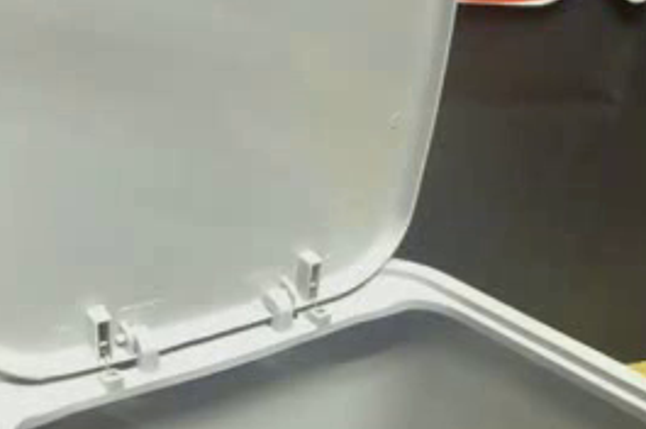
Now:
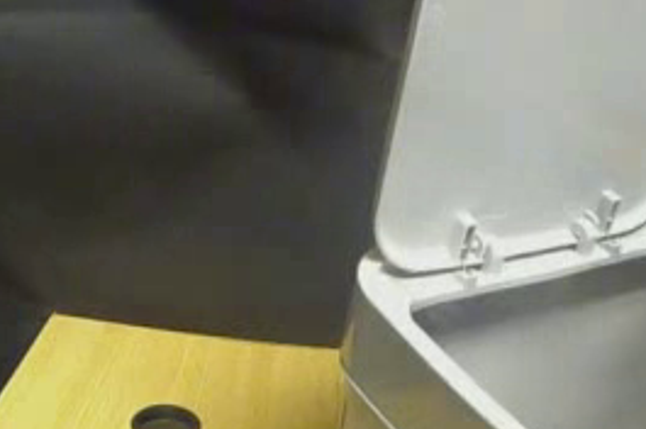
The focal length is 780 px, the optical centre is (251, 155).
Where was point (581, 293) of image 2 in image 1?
[299, 363]
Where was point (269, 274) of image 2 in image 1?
hidden
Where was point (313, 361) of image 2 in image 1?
hidden
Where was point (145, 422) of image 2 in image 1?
out of view
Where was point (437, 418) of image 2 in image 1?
out of view
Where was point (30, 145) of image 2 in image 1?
out of view
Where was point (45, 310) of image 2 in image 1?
out of view
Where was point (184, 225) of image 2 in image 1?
out of view
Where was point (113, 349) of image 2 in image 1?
out of view
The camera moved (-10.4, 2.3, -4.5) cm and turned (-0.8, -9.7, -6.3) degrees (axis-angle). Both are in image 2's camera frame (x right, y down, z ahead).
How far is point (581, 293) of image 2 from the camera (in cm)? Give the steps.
In image 1: (299, 363)
Lens distortion: too large to triangulate
Estimated depth ≈ 37.2 cm
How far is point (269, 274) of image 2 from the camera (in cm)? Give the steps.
In image 1: hidden, so can't triangulate
Estimated depth ≈ 65.9 cm
